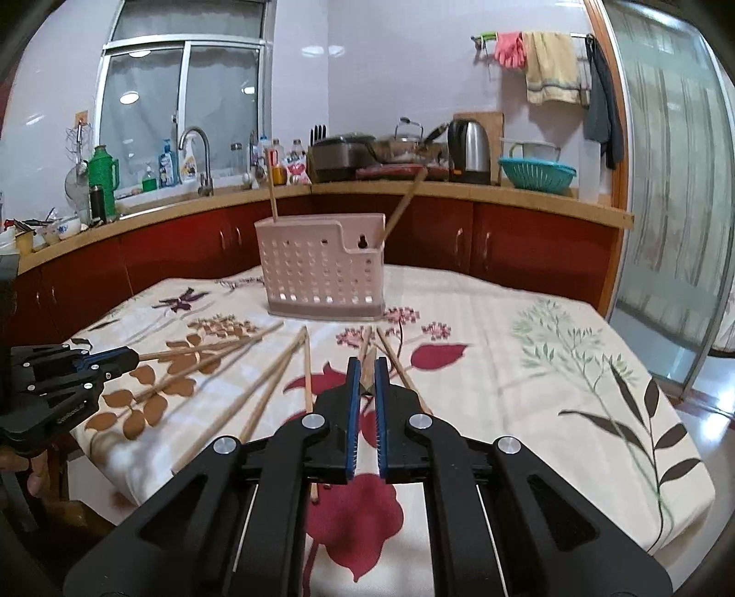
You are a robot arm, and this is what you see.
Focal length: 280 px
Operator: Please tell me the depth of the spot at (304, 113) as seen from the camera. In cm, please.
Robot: 153.4 centimetres
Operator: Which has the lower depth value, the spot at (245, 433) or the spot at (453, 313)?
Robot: the spot at (245, 433)
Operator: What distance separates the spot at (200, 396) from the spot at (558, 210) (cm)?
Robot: 73.5 centimetres
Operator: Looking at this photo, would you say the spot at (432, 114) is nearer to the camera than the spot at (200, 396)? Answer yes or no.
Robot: no
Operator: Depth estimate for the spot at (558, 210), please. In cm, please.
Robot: 51.7 centimetres
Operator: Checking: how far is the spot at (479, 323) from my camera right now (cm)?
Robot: 39.3 centimetres
